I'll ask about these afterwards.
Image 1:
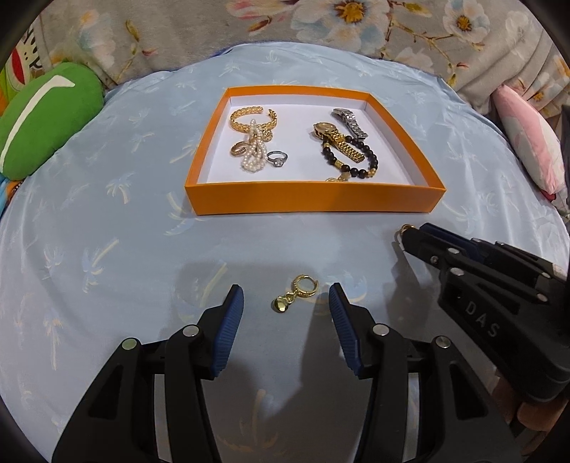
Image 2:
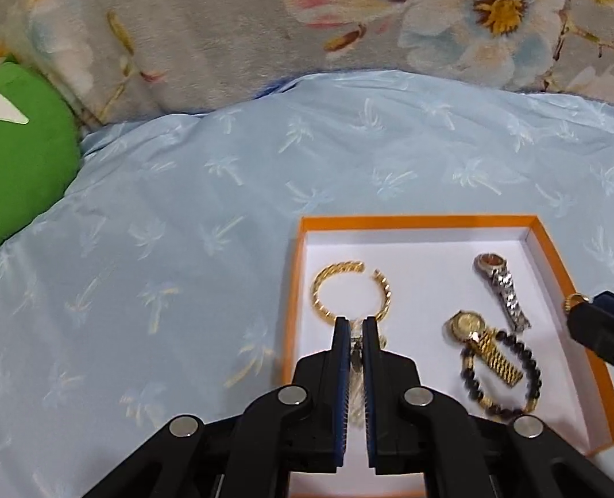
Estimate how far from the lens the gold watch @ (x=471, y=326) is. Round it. 21 centimeters
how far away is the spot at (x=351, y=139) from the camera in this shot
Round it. 37 centimeters
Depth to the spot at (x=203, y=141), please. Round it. 39 centimeters
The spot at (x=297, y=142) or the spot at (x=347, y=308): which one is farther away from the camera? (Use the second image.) The spot at (x=297, y=142)
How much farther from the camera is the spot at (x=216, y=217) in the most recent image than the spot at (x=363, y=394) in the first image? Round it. 23 centimeters
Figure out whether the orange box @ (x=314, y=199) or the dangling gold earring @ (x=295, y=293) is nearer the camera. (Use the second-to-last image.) The dangling gold earring
